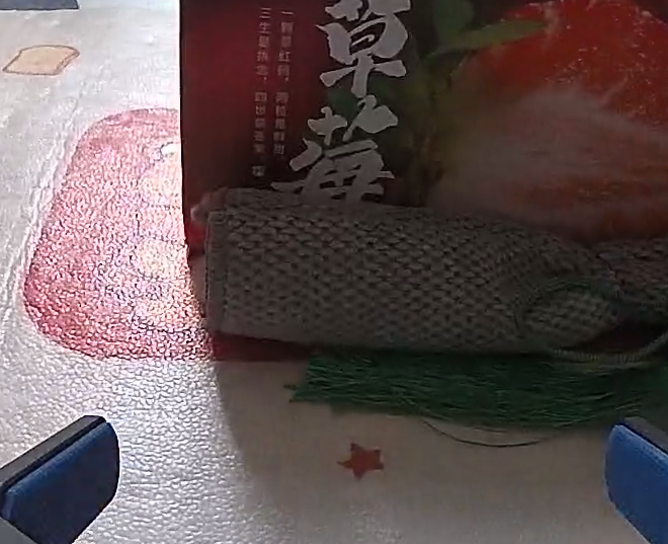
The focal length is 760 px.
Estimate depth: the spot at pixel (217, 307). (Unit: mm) Approximately 233 millimeters
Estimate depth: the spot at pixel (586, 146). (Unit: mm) Approximately 252 millimeters
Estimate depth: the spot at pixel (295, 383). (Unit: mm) Approximately 239 millimeters
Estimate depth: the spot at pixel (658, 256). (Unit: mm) Approximately 263 millimeters
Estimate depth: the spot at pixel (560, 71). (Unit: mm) Approximately 235 millimeters
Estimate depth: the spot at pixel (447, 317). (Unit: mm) Approximately 239 millimeters
